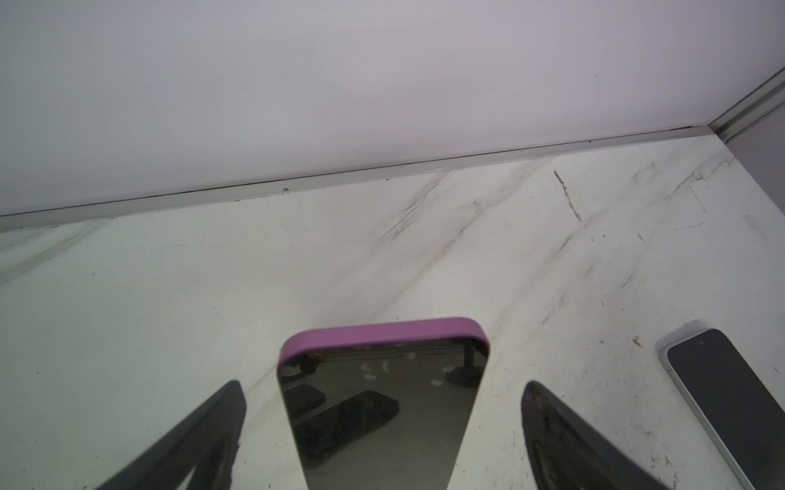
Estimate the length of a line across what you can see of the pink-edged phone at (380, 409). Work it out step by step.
Real size ≈ 6.7 cm
Edges: (289, 417), (473, 401)
Size in pixels = √((473 - 289)² + (417 - 401)²) = 185 px
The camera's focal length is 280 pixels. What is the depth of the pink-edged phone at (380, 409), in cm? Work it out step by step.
Distance from the camera = focal length × real size / size in pixels = 280 × 6.7 / 185 = 10.1 cm
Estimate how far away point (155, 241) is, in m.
0.287
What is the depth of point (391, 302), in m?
0.276
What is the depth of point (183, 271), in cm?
27.6
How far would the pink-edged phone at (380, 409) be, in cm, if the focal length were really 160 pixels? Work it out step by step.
Distance from the camera = focal length × real size / size in pixels = 160 × 6.7 / 185 = 5.8 cm
